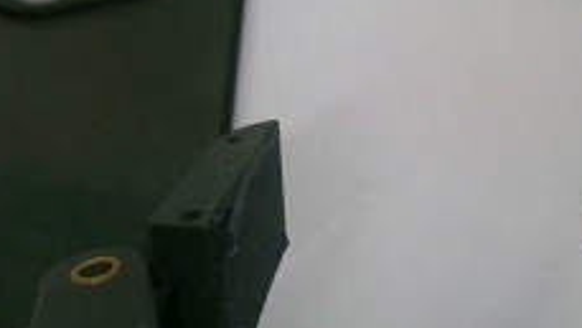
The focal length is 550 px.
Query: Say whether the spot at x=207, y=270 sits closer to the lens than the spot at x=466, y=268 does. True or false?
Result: true
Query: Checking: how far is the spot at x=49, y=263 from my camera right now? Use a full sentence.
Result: The spot at x=49, y=263 appears at a camera distance of 141 mm.
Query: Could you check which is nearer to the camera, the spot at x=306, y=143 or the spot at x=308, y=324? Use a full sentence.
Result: Measured from the camera, the closer of the spot at x=306, y=143 and the spot at x=308, y=324 is the spot at x=308, y=324.
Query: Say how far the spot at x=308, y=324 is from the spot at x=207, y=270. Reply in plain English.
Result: Straight-line distance, the spot at x=308, y=324 to the spot at x=207, y=270: 89 mm.
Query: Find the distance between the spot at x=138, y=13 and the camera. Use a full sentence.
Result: From the lens, the spot at x=138, y=13 is about 176 mm away.
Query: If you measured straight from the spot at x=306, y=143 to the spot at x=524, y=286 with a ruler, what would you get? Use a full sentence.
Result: From the spot at x=306, y=143 to the spot at x=524, y=286 it is 87 mm.
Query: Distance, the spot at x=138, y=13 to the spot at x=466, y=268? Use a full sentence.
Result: From the spot at x=138, y=13 to the spot at x=466, y=268 it is 130 mm.
